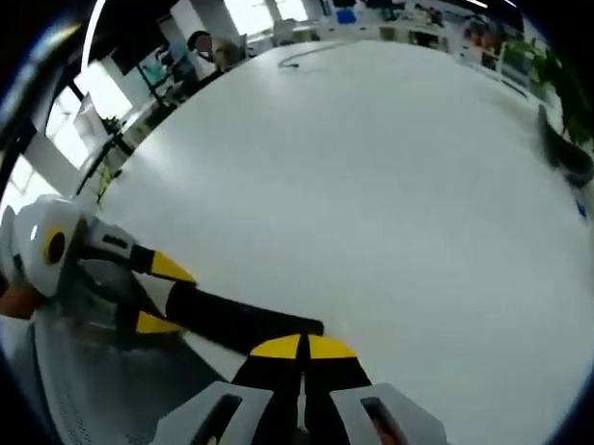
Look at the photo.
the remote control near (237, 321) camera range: 13.3 centimetres.
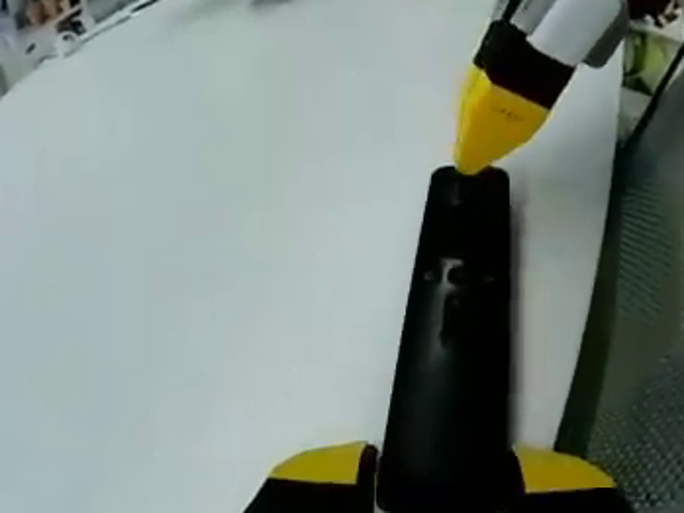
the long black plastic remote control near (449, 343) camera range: 12.1 centimetres.
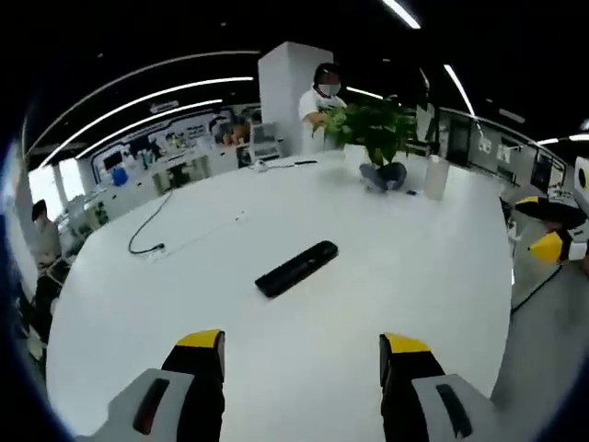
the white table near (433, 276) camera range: 27.4 centimetres.
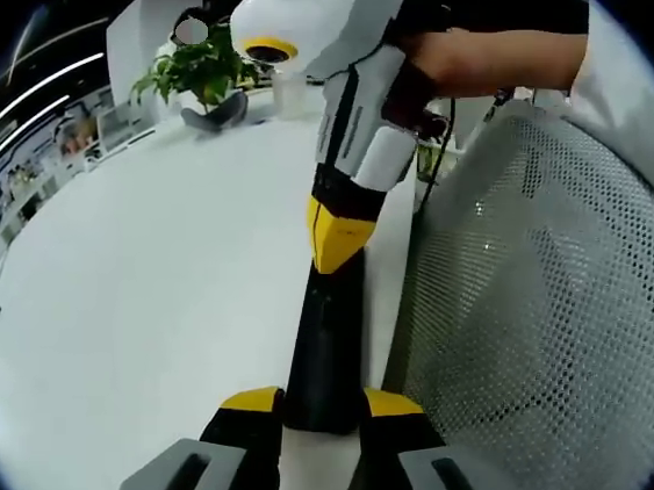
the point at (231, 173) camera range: 32.3 centimetres.
